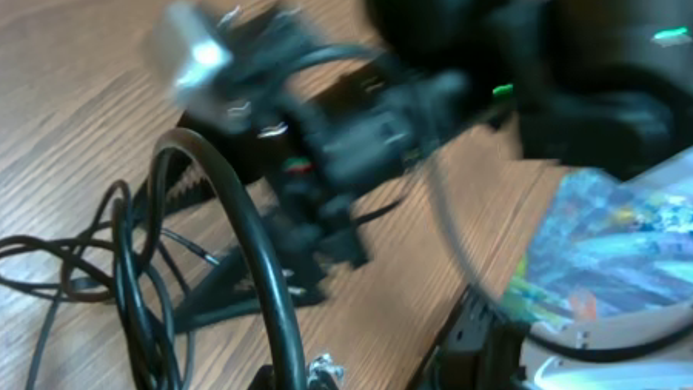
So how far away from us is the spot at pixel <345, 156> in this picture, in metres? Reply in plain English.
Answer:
The camera sees the spot at pixel <345, 156> at a depth of 0.228 m.
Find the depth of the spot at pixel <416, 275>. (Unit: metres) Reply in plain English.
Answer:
The distance from the camera to the spot at pixel <416, 275> is 0.680 m.
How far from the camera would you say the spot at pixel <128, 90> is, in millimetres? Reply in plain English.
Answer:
The camera is separated from the spot at pixel <128, 90> by 526 mm.
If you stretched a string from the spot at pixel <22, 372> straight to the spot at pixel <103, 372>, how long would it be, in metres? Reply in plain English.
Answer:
In the real scene, the spot at pixel <22, 372> and the spot at pixel <103, 372> are separated by 0.065 m, point to point.
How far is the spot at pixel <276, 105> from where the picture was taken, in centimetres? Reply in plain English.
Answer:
From where the picture was taken, the spot at pixel <276, 105> is about 20.1 cm away.
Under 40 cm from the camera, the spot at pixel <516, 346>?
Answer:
No
